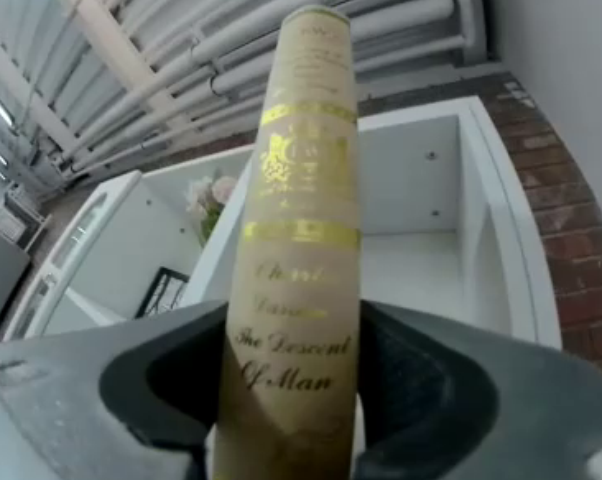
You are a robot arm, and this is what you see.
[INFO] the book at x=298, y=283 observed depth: 3.5 inches
